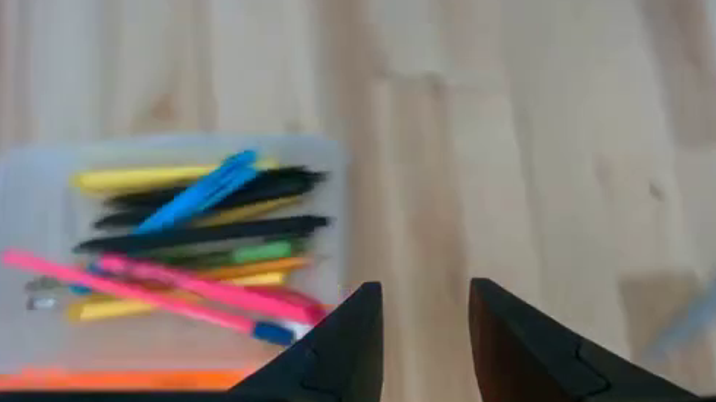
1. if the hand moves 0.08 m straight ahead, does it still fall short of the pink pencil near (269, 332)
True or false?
True.
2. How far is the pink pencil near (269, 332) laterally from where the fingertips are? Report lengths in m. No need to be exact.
Left 0.08 m.
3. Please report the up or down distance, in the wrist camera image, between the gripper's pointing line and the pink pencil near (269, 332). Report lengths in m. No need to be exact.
Down 0.10 m.
